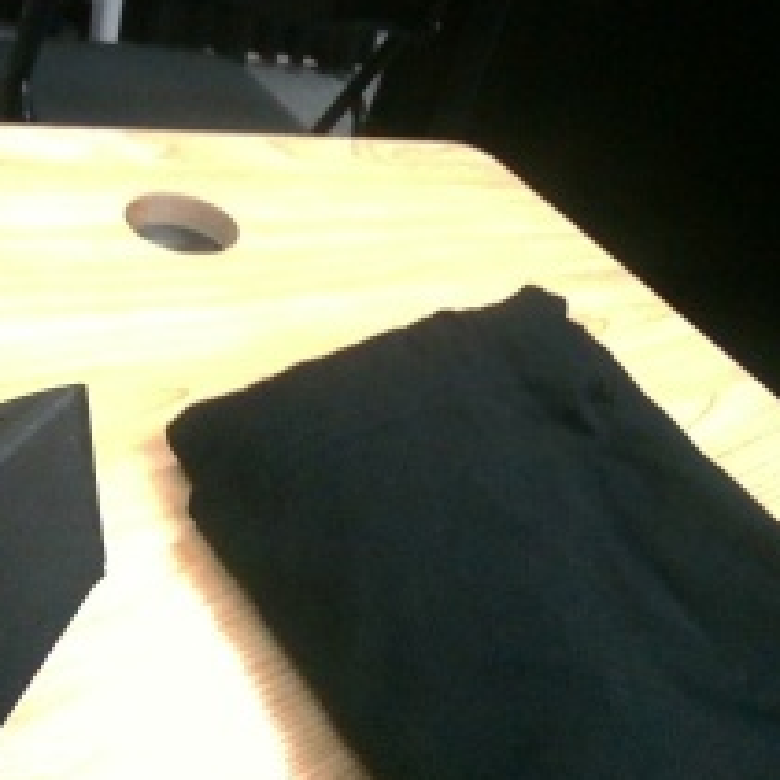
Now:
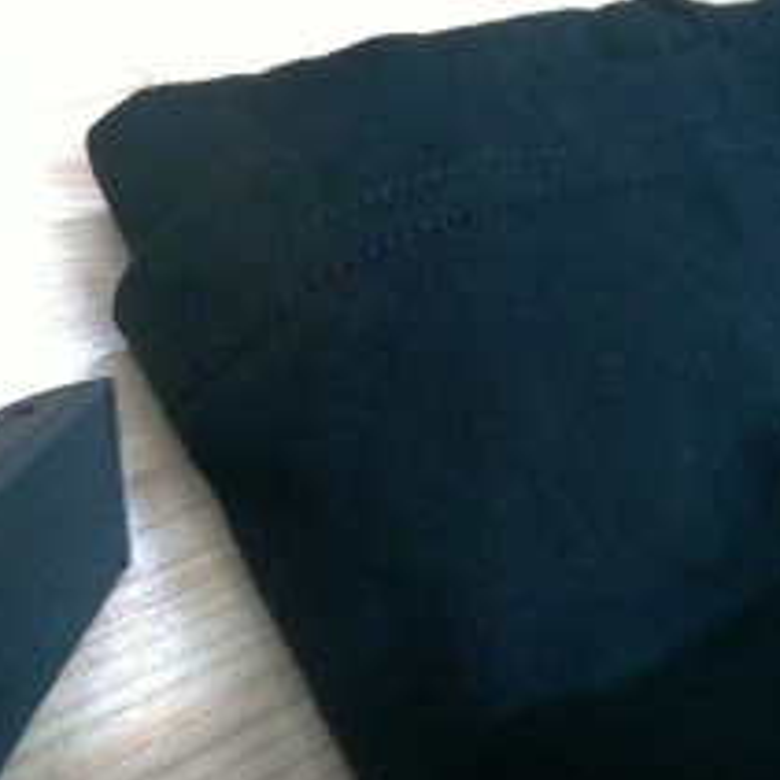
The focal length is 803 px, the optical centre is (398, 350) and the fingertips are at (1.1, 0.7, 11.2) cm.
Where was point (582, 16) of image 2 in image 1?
[399, 332]
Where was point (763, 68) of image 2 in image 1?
[497, 342]
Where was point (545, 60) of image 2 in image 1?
[378, 360]
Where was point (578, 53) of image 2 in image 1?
[396, 353]
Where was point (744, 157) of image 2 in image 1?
[484, 391]
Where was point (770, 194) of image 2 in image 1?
[504, 406]
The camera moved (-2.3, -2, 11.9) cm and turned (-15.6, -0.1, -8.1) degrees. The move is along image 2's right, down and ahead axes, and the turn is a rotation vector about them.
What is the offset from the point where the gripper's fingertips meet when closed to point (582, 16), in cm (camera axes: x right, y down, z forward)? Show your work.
Same point in image 1: (399, 332)
Lens distortion: small
Corrected for the turn = (399, 332) rotated by (15.6, 0.1, 8.1) degrees = (419, 107)
Disparity in x = 419 - 582 = -163 px
Pixels from centre = 419 - 398 = 21 px
Depth = (focal length × move right - pixels from centre × move ahead) / disparity = (803 × (-2.3) - 21 × 11.9) / (-163) = (-1846.9 - 249.9) / (-163) = -2096.8 / (-163) = 12.9 cm
Right of the camera = (x - centre x) × depth / focal length = (582 - 398) × 12.9 / 803 = 3.0 cm
Down from the camera = (y - centre y) × depth / focal length = (16 - 350) × 12.9 / 803 = -5.4 cm
From the fingertips = (right, down, depth) - fingertips = (3.0, -5.4, 12.9) - (1.1, 0.7, 11.2) = (1.9, -6.1, 1.7) cm
Would closing now pinch that exact spot? no
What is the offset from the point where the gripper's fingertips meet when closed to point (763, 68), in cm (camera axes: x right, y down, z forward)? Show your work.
Same point in image 1: (497, 342)
Lens distortion: small
Corrected for the turn = (497, 342) rotated by (15.6, 0.1, 8.1) degrees = (518, 133)
Disparity in x = 518 - 763 = -245 px
Pixels from centre = 518 - 398 = 120 px
Depth = (focal length × move right - pixels from centre × move ahead) / disparity = (803 × (-2.3) - 120 × 11.9) / (-245) = (-1846.9 - 1428) / (-245) = -3274.9 / (-245) = 13.4 cm
Right of the camera = (x - centre x) × depth / focal length = (763 - 398) × 13.4 / 803 = 6.1 cm
Down from the camera = (y - centre y) × depth / focal length = (68 - 350) × 13.4 / 803 = -4.7 cm
From the fingertips = (right, down, depth) - fingertips = (6.1, -4.7, 13.4) - (1.1, 0.7, 11.2) = (5.0, -5.4, 2.2) cm
Would closing now pinch that exact spot? no
